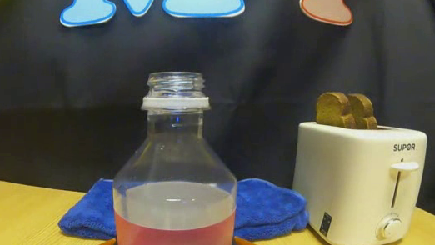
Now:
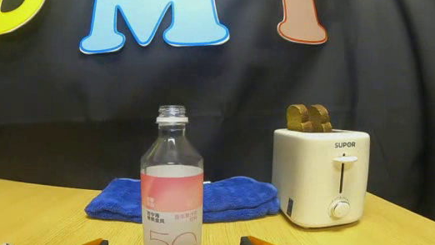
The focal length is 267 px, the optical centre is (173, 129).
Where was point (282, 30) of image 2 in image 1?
[305, 6]
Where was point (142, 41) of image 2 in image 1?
[137, 10]
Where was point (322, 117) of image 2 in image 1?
[366, 109]
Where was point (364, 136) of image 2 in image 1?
[421, 136]
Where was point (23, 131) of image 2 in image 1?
out of view
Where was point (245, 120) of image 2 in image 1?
[262, 110]
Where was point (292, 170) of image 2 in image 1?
[331, 177]
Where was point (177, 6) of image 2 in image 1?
out of view
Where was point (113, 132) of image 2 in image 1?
[98, 123]
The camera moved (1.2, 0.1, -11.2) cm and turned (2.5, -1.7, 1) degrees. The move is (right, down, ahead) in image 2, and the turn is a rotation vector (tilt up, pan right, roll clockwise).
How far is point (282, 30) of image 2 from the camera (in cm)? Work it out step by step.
Match in image 1: (305, 6)
Lens distortion: too large to triangulate
Estimated depth ≈ 53.2 cm
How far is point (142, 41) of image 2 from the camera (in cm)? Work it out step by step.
Match in image 1: (137, 10)
Lens distortion: too large to triangulate
Estimated depth ≈ 54.8 cm
